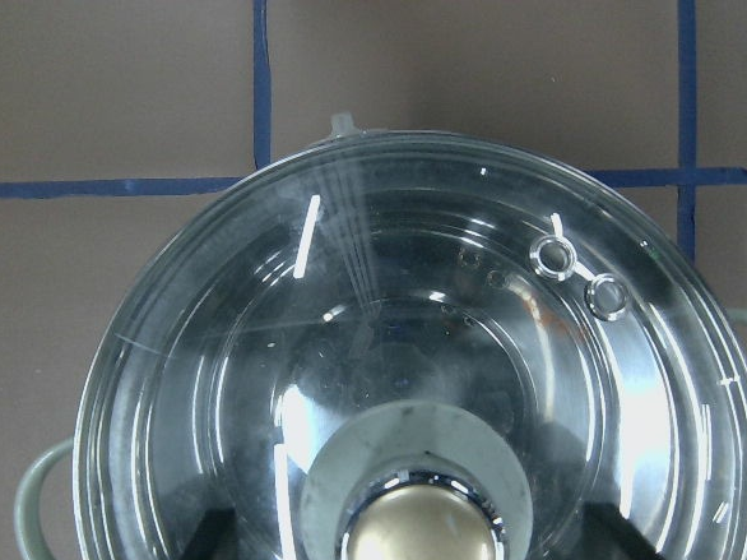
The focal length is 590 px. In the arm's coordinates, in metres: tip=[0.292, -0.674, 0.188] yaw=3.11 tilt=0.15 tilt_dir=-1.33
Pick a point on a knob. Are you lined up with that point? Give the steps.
Knob: pixel (421, 542)
Spot straight below the gripper: (405, 519)
Gap right in the image ~ 0.004 m
Gap up in the image ~ -0.002 m
Image right, in the arm's axes = (cos(yaw), sin(yaw)) = (cos(3.11), sin(3.11)) = (-1.000, 0.032)
Image up, in the arm's axes = (-sin(yaw), cos(yaw)) = (-0.032, -1.000)
Move = gap right * image right + gap up * image up = 0.004 * (-1.000, 0.032) + (-0.002) * (-0.032, -1.000) = (-0.004, 0.002) m
Goal = tip + move = (0.292, -0.674) + (-0.004, 0.002) = (0.288, -0.672) m
Length of the move = sqrt((-0.004)**2 + 0.002**2) = 0.004 m
Lined up (within 0.02 m)? 0.004 < 0.02, so yes
